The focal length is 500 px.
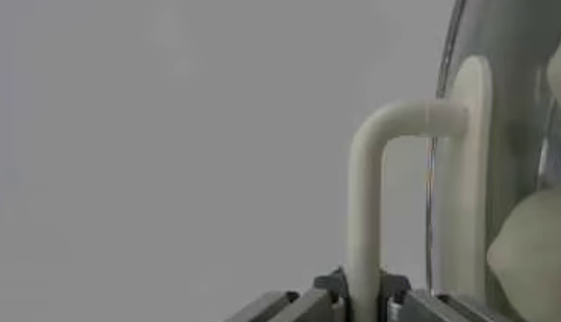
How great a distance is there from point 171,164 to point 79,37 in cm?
17.3

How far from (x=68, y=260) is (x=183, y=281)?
123 millimetres

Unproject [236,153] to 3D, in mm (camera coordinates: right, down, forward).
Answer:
(-46, -8, 552)

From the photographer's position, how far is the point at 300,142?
548 millimetres

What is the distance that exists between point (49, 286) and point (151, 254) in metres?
0.111

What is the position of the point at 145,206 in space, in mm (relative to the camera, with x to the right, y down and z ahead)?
(-142, 49, 555)

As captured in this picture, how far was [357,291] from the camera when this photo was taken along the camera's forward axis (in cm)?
20.6

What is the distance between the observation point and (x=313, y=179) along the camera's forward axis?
545 millimetres

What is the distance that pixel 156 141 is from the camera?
0.559 metres

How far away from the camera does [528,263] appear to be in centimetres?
23.9

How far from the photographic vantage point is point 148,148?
0.559 meters

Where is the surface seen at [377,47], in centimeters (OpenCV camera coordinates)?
(10.9, -12.6, 54.6)

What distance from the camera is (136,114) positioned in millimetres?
562

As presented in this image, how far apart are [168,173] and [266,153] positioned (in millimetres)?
108

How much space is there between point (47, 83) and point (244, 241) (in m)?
0.273

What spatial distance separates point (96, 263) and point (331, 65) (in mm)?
330

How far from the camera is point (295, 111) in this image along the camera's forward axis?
551 mm

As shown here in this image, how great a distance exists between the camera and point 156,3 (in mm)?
566
